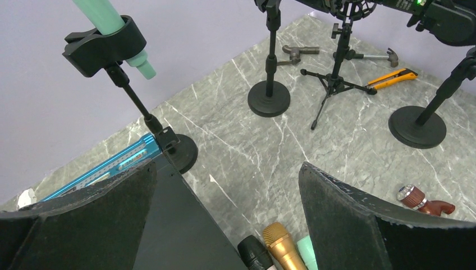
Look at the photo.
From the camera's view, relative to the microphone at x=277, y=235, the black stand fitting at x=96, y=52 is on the left.
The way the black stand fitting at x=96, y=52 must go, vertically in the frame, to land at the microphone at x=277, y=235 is down.
